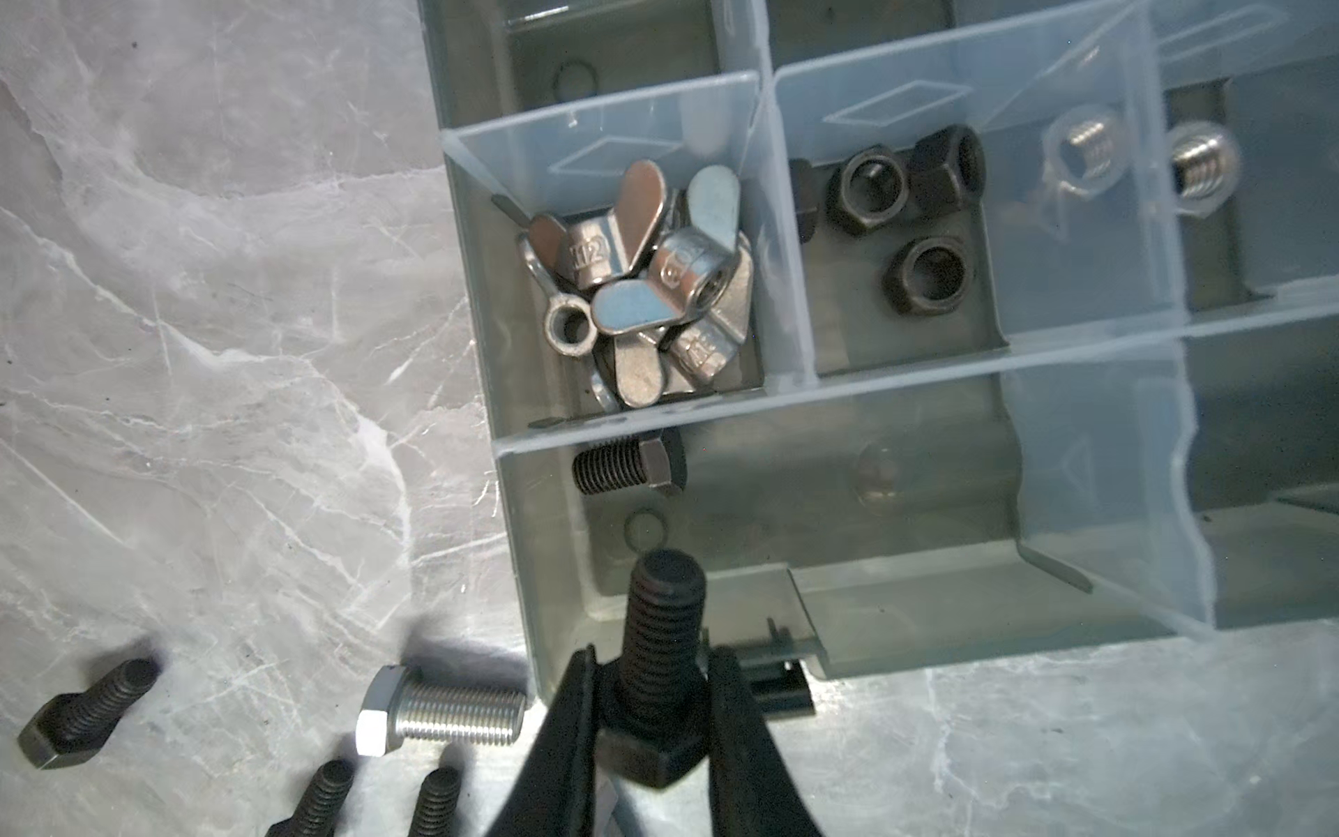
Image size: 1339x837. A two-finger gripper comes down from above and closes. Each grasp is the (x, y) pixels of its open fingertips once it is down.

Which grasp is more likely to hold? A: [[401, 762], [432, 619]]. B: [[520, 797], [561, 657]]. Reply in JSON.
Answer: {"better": "A", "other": "slips"}

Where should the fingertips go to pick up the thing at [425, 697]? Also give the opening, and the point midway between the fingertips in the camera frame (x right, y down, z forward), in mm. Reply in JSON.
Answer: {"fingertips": [[444, 753], [465, 649]], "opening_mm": 37, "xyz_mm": [-71, 98, 166]}

